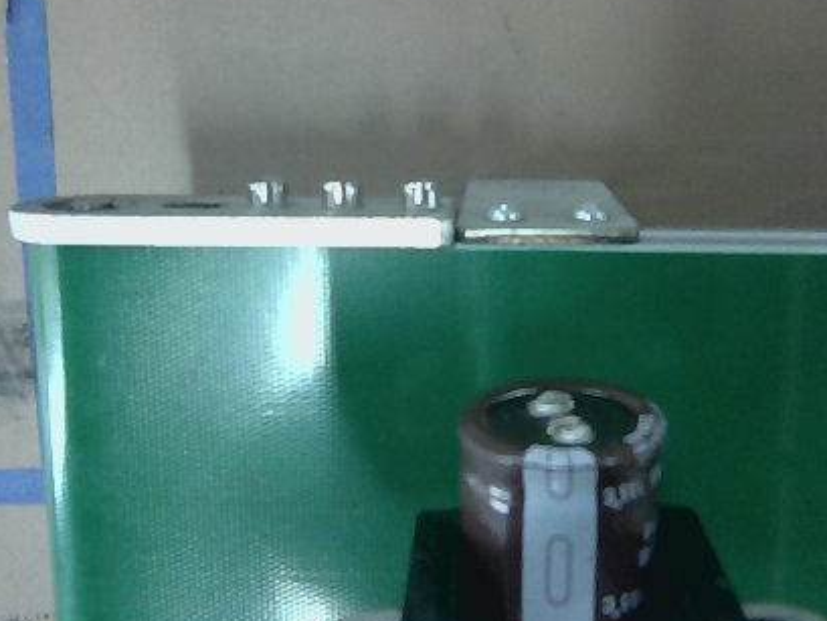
From the end effector fingertips to the capacitor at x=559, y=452 it is 0.047 m.
